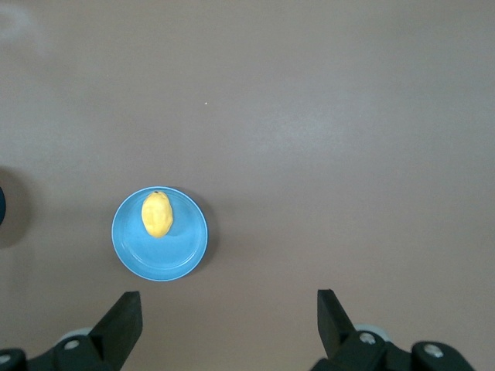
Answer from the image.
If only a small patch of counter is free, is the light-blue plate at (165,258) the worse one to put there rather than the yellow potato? Yes
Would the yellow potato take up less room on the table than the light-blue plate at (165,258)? Yes
